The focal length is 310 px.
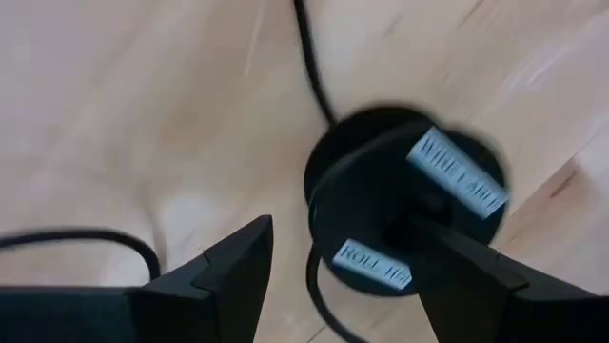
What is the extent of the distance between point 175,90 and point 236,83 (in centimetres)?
2.3

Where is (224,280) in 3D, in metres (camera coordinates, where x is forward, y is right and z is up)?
(0.062, -0.017, -0.022)

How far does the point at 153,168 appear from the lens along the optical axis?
0.400 feet

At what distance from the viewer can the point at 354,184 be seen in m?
0.103

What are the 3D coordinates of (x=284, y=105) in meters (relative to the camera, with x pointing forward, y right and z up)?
(0.122, -0.009, 0.027)

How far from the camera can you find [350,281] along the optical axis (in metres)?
0.116

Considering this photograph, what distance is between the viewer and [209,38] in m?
0.111

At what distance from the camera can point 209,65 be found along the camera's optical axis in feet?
0.373

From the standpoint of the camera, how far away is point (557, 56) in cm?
13.2

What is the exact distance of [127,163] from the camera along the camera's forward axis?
0.120 metres

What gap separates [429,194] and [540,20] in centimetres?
9.1

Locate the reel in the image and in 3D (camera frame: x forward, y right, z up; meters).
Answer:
(402, 224), at (0.105, 0.033, -0.017)

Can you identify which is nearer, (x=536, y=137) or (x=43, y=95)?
(x=43, y=95)

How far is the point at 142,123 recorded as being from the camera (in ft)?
0.382

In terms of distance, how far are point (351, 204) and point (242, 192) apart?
4.9 centimetres

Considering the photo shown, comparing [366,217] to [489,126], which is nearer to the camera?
[366,217]

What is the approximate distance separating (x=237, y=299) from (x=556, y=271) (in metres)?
0.185

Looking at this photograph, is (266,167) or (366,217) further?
(266,167)
